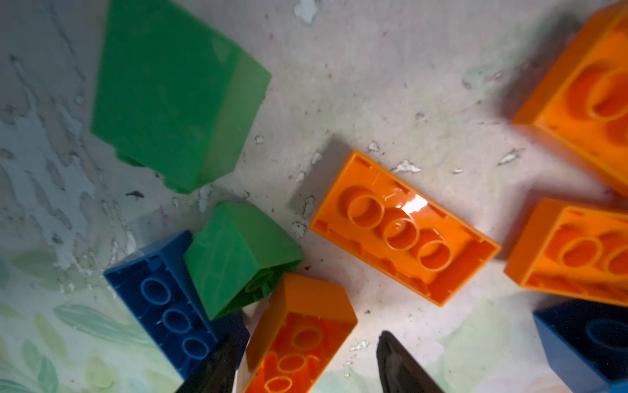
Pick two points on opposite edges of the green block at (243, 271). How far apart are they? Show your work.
True size: about 3.7 cm
Opposite edges: (201, 229), (267, 295)
Size in the image = sqrt((267 - 201)^2 + (295 - 229)^2) = 93 px
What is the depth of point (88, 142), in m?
0.09
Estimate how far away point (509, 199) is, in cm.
8.6
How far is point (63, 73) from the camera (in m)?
0.08
